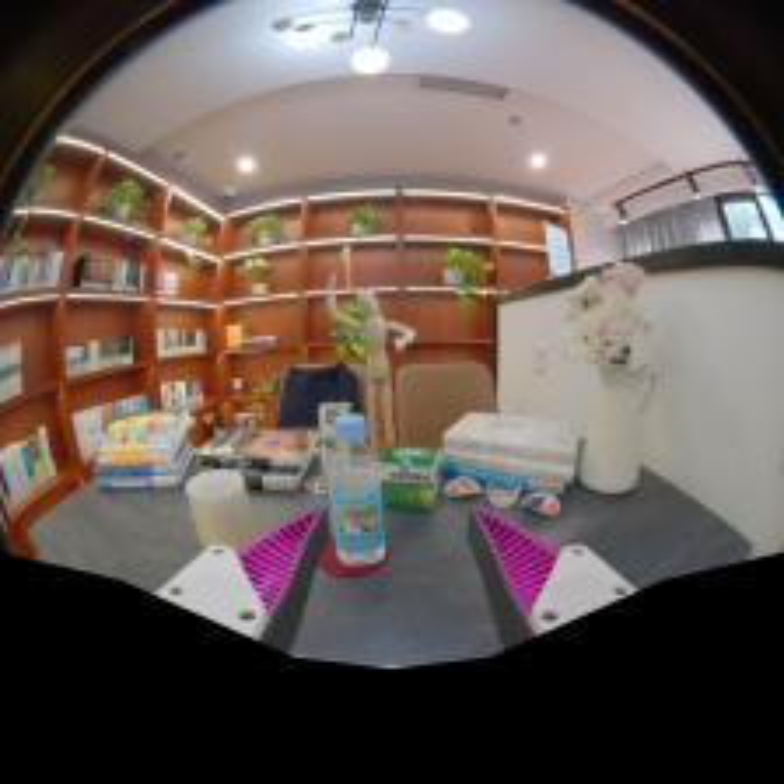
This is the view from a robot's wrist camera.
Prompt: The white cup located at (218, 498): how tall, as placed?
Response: 9 cm

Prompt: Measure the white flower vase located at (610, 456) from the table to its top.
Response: 20 cm

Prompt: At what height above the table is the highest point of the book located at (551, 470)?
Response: 5 cm

